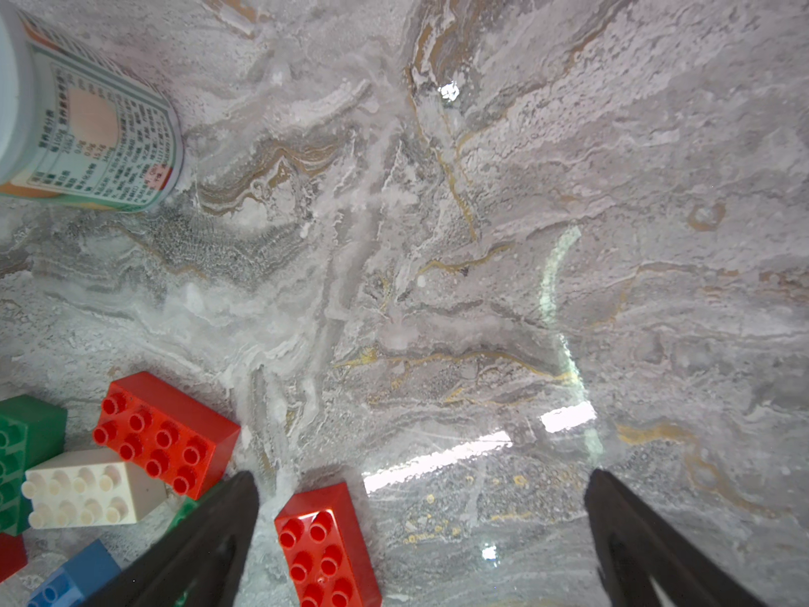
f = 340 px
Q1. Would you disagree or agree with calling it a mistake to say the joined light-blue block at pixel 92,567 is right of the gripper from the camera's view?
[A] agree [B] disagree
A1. [A]

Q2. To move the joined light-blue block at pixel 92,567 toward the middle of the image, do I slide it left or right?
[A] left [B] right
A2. [B]

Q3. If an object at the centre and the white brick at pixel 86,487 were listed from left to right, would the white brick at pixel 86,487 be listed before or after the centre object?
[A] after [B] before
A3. [B]

